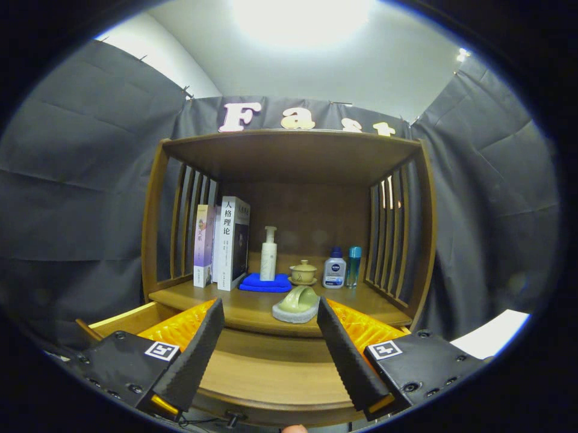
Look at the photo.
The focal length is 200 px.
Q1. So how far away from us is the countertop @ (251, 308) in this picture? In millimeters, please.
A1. about 348 millimeters

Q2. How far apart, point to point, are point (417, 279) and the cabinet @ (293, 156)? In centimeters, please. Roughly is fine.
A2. about 40 centimeters

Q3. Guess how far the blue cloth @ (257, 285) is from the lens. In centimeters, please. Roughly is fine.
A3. about 47 centimeters

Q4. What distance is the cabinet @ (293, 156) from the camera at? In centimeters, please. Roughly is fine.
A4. about 44 centimeters

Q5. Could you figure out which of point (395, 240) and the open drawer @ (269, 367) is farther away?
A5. point (395, 240)

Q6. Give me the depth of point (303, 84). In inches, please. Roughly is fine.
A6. about 88 inches

